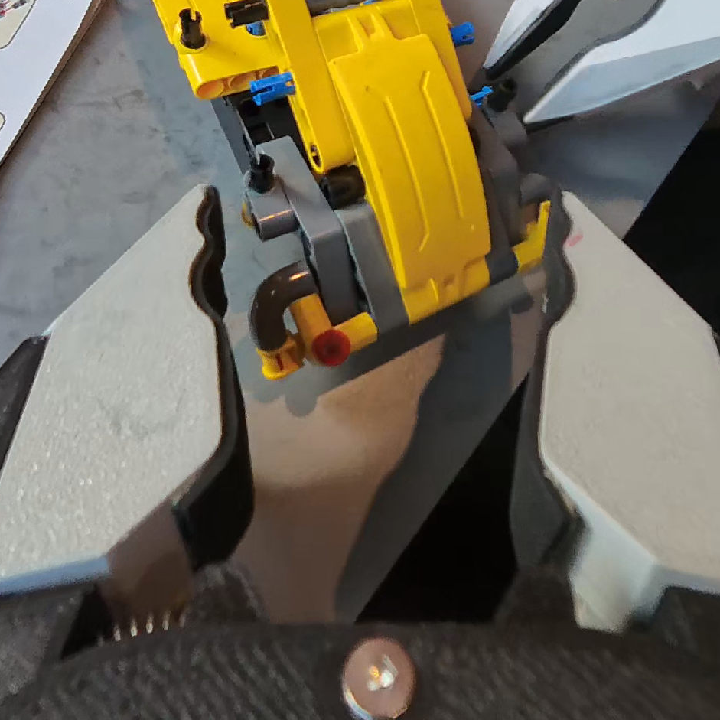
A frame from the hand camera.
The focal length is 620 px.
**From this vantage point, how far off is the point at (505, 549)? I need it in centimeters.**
Approximately 16.2 centimeters.

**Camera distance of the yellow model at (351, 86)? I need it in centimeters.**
Approximately 11.9 centimeters.

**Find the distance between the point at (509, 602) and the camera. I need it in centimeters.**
Approximately 6.3 centimeters.

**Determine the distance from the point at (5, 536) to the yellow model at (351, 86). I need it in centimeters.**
Approximately 9.5 centimeters.

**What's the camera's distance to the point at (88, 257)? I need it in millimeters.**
Approximately 156 millimeters.

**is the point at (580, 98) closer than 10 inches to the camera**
Yep.

